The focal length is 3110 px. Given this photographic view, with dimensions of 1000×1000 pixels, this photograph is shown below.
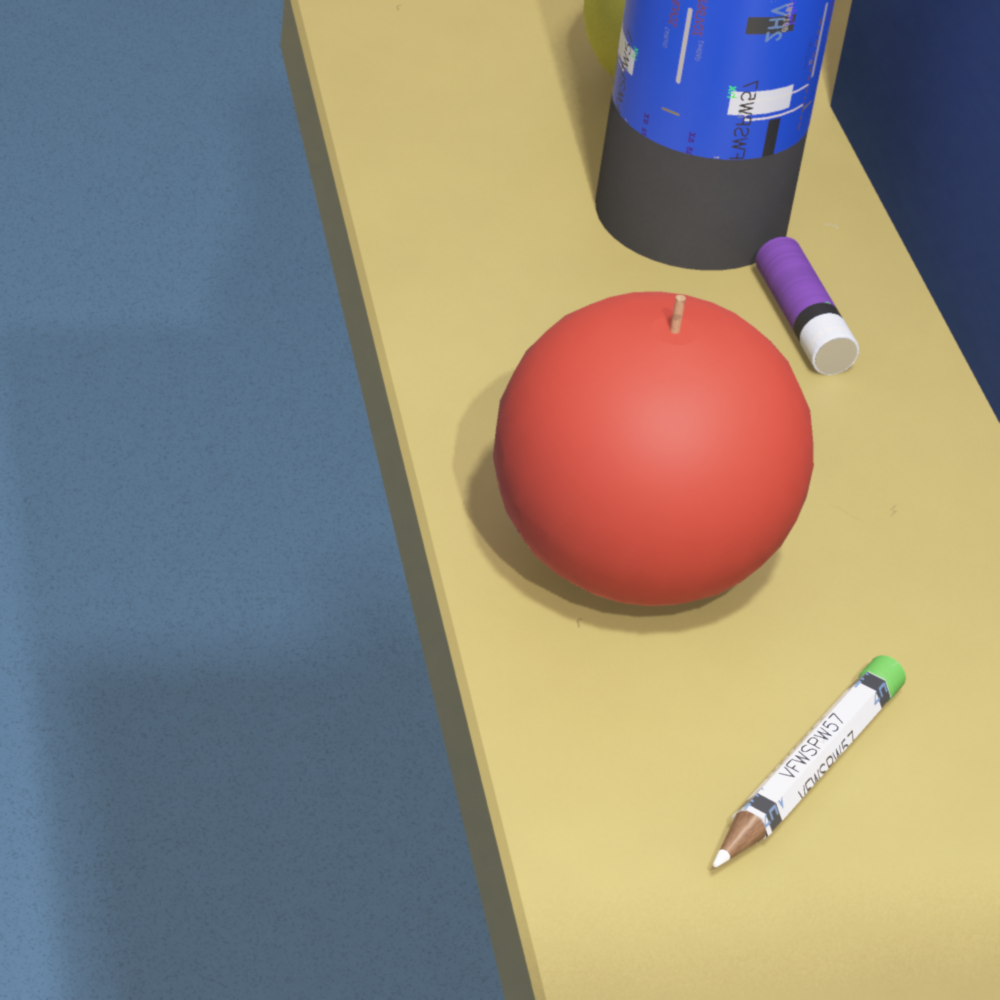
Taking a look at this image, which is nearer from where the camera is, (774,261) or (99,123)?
(774,261)

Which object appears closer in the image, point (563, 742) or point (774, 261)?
point (563, 742)

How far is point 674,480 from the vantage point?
76.2cm

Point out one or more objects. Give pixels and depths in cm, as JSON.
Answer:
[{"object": "pencil", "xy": [812, 756], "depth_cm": 76.1}]

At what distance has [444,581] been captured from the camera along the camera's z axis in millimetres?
811

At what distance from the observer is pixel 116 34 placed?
262.4 cm

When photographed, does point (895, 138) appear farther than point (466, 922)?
No

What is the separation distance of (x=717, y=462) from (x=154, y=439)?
1.482 metres

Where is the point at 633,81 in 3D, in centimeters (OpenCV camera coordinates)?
(3.9, -12.2, 90.8)

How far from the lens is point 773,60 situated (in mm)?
888

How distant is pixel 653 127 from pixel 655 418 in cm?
17.2

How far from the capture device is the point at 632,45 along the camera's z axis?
90.4cm

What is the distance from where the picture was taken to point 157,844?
1.912 metres

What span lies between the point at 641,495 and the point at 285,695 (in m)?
1.282

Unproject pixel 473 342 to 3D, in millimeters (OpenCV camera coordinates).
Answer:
(-8, -45, 892)

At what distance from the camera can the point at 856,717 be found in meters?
0.775

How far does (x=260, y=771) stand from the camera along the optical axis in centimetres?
197.0

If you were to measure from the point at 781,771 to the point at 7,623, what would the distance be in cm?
135.2
